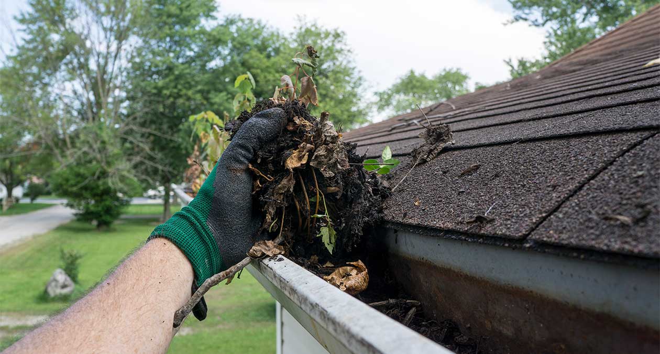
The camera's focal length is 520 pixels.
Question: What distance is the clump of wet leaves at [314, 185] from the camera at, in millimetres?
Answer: Approx. 432mm.

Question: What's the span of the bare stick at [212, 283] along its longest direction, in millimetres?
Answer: Approx. 116mm.

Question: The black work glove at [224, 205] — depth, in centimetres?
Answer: Approx. 43.0cm.

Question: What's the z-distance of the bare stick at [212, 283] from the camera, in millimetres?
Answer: Approx. 400mm.

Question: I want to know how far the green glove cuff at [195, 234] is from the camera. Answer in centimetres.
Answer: Approx. 42.3cm.

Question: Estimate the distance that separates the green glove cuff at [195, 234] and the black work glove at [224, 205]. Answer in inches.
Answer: Approx. 1.3in.

